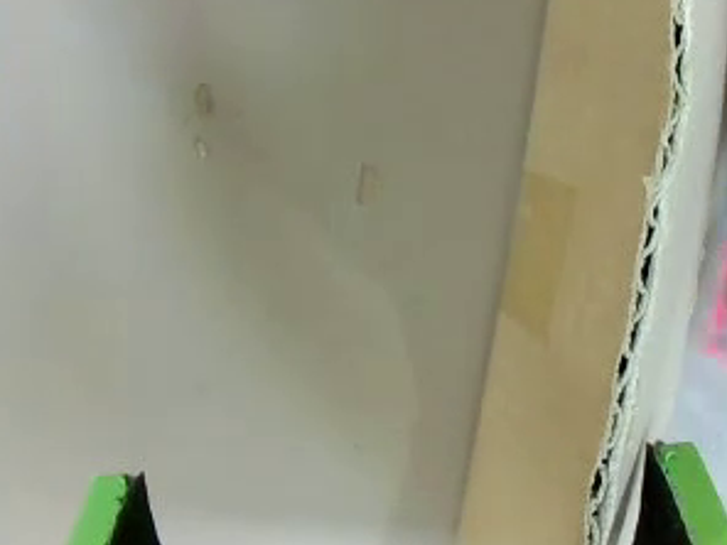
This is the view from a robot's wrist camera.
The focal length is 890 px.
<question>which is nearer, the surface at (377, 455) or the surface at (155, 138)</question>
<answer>the surface at (155, 138)</answer>
